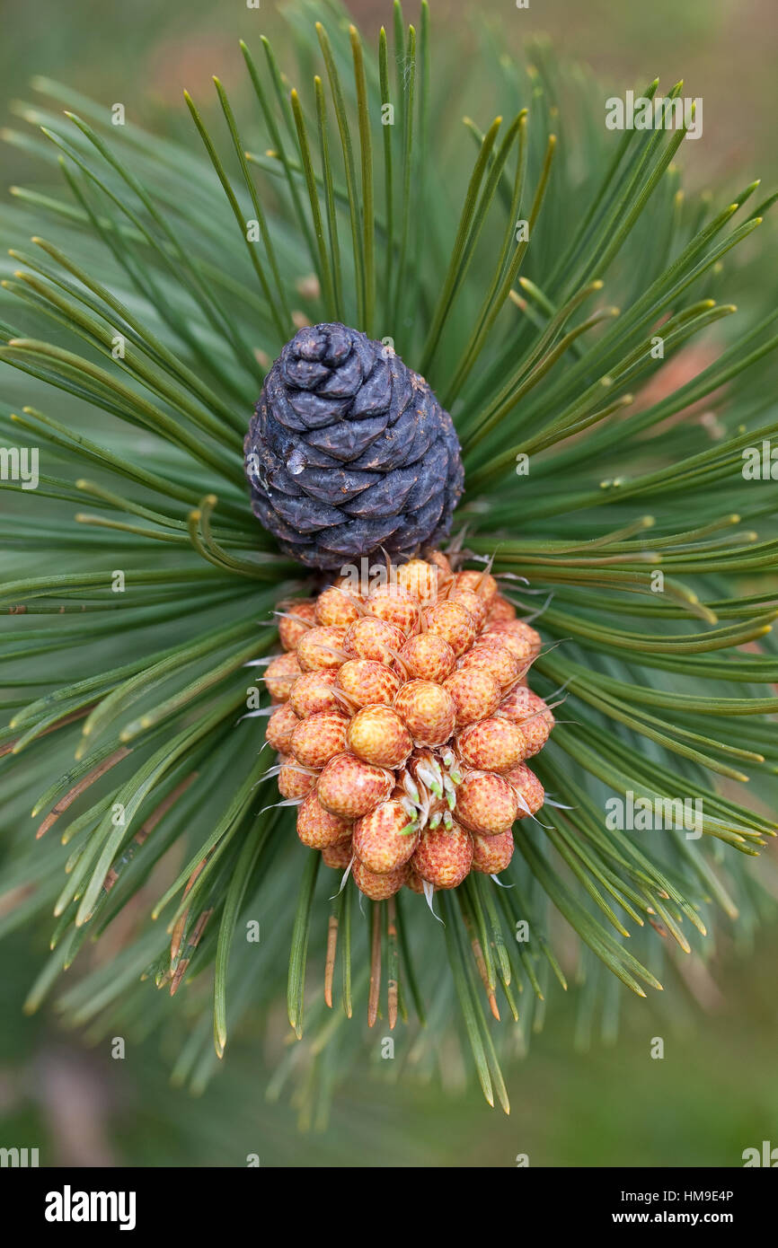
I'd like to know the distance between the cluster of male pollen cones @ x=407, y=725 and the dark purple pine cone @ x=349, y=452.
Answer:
4.5 cm
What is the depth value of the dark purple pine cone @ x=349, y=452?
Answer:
18.5 cm
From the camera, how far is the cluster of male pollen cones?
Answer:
18.1 cm
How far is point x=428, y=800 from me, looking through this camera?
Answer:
18.0 cm
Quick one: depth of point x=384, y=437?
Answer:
18.7 cm
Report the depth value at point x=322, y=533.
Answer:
19.7 cm
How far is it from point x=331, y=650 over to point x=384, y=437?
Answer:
3.6 cm
